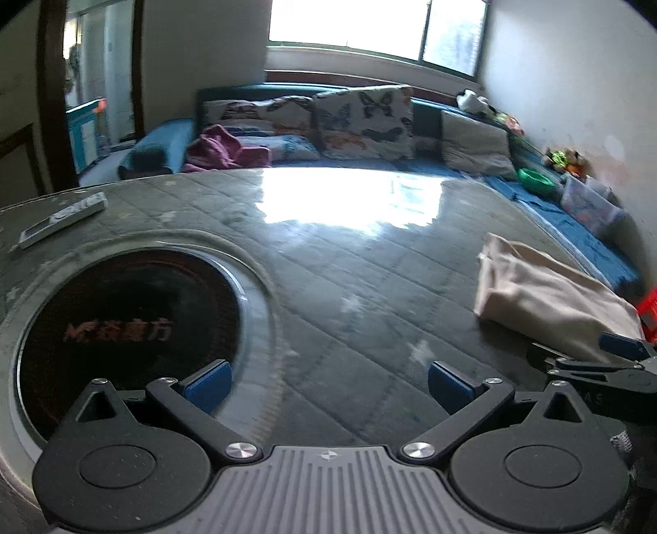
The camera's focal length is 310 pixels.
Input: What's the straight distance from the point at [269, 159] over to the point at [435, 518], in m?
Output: 1.443 metres
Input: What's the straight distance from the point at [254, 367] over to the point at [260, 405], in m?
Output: 0.029 metres
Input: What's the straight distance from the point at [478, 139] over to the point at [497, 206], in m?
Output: 1.751 metres
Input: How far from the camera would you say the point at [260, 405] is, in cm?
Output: 17.8 centimetres
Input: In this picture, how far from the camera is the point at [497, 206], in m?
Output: 0.475 metres
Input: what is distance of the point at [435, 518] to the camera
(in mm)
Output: 42 millimetres
